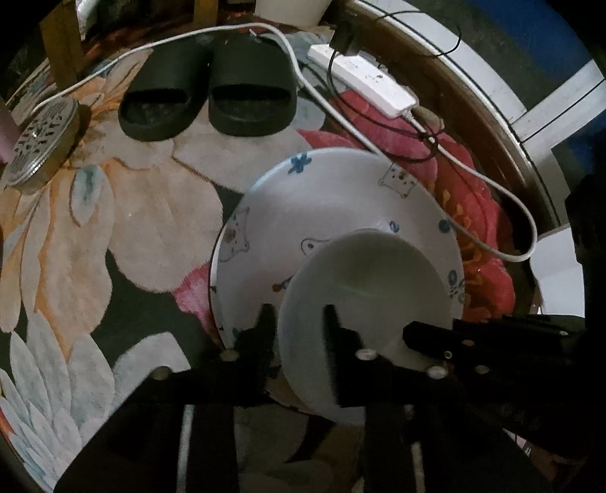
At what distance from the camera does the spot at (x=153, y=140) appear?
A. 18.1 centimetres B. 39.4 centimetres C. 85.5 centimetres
A.
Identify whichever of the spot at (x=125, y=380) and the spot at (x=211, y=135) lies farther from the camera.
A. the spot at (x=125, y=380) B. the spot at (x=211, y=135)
B.
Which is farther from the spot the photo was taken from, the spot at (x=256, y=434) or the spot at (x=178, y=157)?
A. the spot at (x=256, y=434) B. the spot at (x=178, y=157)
B.
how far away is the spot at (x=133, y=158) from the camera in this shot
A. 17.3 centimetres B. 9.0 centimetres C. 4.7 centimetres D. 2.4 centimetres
A.
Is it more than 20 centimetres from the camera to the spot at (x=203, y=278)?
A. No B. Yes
A.
